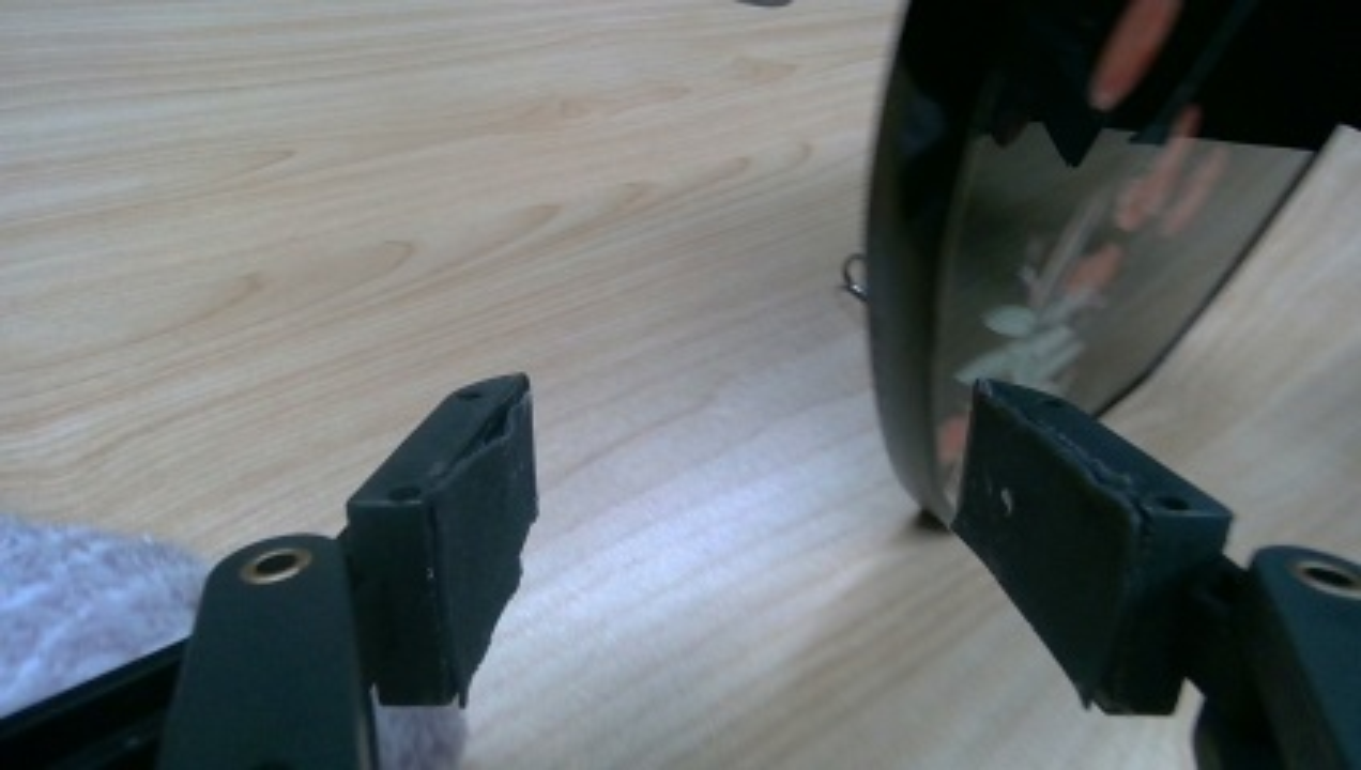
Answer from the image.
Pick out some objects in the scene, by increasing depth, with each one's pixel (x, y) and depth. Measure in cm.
- light purple towel: [78, 604]; 9.3 cm
- small metal ring: [855, 264]; 24.0 cm

